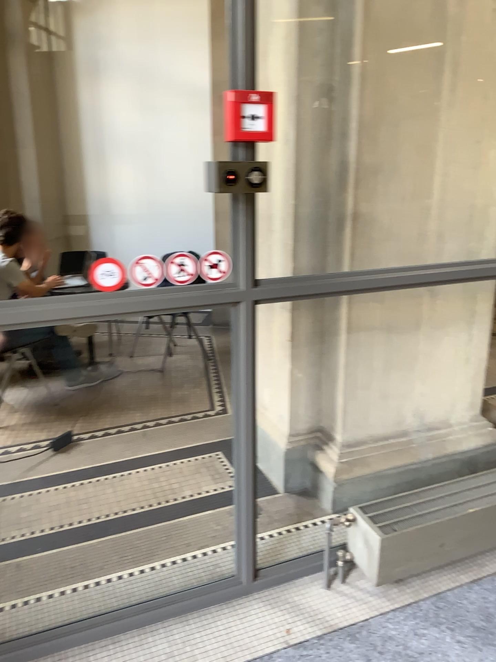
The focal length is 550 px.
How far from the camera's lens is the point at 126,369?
14.1ft

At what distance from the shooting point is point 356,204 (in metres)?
2.32

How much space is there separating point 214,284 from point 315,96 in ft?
3.55

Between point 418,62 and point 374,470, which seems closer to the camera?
point 418,62

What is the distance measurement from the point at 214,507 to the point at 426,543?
0.98 m

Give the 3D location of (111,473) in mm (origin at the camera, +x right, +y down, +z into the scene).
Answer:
(-724, 756, 2896)

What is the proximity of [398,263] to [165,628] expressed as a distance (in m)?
1.72

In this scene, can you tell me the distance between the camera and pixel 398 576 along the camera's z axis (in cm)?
208

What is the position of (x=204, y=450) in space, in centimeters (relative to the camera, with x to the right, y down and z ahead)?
(-25, 68, 312)

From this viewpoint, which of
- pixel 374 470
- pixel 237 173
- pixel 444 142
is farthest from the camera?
pixel 374 470

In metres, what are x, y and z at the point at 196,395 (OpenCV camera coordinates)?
(-0.37, 0.46, 3.85)

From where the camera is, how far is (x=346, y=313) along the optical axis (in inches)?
96.6

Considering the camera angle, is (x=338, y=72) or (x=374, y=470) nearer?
(x=338, y=72)

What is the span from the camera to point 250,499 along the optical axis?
6.58 ft

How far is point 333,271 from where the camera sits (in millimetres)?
2416

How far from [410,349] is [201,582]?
1.39 meters

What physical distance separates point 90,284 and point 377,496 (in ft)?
5.47

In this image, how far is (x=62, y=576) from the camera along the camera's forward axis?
2.18 m

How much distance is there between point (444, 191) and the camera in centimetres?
247

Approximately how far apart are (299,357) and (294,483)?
66cm

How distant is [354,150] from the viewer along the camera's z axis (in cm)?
225

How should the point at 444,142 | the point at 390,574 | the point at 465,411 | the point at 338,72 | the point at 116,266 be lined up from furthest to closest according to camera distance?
the point at 465,411 > the point at 444,142 > the point at 338,72 > the point at 390,574 > the point at 116,266

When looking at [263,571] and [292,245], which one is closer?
[263,571]
